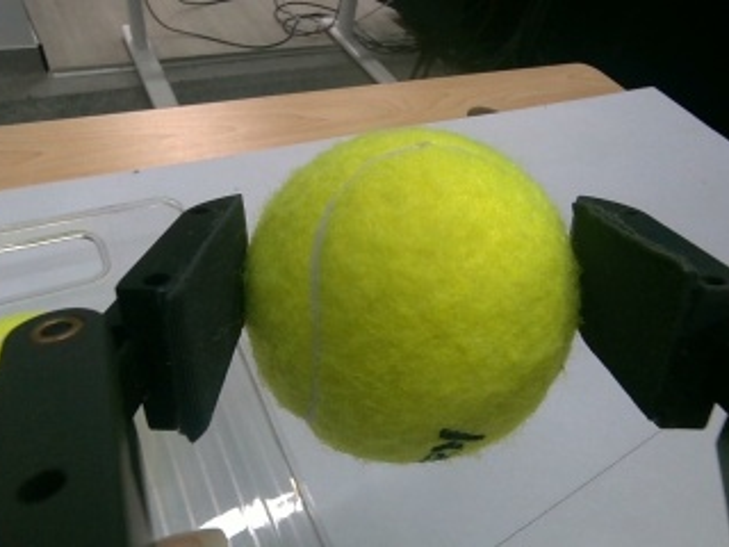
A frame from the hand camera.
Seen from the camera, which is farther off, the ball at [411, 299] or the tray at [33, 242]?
tray
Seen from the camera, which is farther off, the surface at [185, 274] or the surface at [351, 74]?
surface at [351, 74]
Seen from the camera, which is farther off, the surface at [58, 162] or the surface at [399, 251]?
surface at [58, 162]
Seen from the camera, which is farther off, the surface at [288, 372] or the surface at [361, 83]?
surface at [361, 83]
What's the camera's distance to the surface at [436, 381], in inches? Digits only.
3.3
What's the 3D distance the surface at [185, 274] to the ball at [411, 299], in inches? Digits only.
1.4
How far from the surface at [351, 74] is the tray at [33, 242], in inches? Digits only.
70.1
